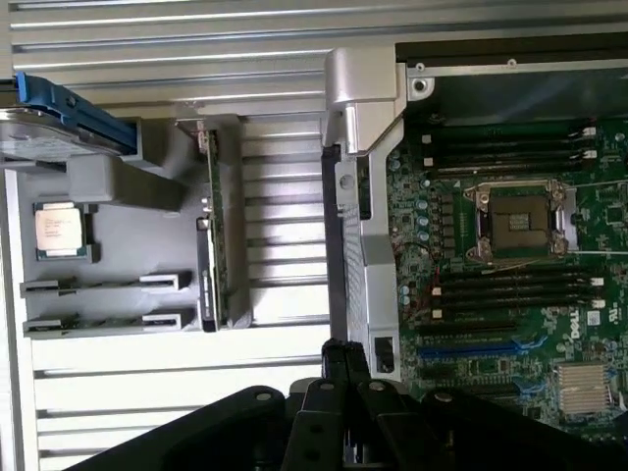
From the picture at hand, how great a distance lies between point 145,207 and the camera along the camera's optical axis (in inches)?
11.27

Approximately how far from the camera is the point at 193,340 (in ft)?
1.235

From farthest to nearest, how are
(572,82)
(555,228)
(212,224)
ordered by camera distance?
1. (555,228)
2. (212,224)
3. (572,82)

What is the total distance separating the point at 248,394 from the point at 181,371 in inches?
12.33

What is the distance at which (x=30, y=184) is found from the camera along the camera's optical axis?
0.367 m

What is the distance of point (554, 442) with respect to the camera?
0.082 meters

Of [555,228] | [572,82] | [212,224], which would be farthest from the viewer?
[555,228]

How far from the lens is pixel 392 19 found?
369 millimetres

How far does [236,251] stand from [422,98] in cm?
22.5

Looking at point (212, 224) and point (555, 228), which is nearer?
point (212, 224)

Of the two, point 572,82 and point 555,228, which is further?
point 555,228

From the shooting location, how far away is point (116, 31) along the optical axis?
374mm

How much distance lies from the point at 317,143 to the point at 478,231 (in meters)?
0.172

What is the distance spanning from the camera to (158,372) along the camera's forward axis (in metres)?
0.379

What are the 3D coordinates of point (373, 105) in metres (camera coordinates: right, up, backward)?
(0.033, 0.074, -0.211)

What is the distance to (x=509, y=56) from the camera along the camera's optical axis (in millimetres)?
208

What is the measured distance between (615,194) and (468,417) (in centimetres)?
37.2

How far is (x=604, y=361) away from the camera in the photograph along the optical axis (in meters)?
0.362

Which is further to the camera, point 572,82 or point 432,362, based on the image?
point 432,362

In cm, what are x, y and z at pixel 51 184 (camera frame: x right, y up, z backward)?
(-25.0, 5.2, -36.5)

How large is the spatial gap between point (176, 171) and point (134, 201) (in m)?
0.107

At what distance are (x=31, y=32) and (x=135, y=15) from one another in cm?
10.3

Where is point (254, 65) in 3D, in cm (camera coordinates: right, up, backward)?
(-5.7, 17.0, -37.3)
